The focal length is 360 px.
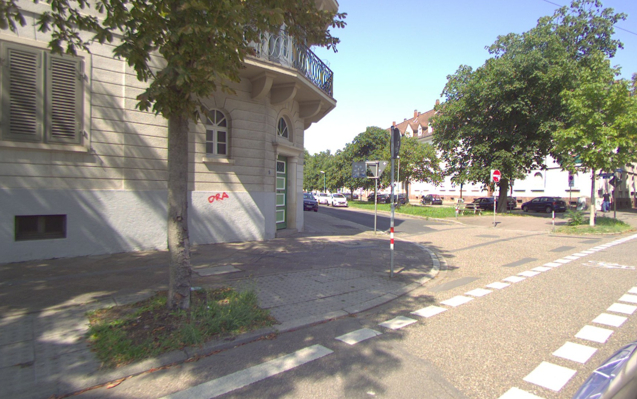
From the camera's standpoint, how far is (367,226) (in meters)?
16.2

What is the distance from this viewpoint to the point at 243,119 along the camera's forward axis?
9.56 m

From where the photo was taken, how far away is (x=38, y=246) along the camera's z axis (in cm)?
664

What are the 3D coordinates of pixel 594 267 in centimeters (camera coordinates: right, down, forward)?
(569, 135, 737)

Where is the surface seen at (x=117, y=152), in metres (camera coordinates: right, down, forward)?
(-4.21, -0.96, 7.48)

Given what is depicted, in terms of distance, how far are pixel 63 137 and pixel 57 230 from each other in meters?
1.74

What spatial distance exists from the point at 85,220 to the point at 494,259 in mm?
9101

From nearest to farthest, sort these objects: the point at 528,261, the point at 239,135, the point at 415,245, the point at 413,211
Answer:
the point at 528,261
the point at 239,135
the point at 415,245
the point at 413,211

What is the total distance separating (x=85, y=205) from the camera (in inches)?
280

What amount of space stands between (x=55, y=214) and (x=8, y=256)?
0.97m

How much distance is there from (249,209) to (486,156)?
2126cm

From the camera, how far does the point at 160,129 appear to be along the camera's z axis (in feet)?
26.2

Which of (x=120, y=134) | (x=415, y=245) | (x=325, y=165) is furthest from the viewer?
(x=325, y=165)

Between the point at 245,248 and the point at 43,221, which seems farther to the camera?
the point at 245,248

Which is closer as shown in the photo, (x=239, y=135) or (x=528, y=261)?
(x=528, y=261)

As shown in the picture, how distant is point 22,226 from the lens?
21.7 ft

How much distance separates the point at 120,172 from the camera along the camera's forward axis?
24.7ft

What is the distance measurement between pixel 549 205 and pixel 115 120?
112 feet

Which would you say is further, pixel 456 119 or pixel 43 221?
pixel 456 119

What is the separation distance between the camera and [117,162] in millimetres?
7500

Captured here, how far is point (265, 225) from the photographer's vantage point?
10057mm

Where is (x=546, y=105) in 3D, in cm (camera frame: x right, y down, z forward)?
(1445, -573, 2247)

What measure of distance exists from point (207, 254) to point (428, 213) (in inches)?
754
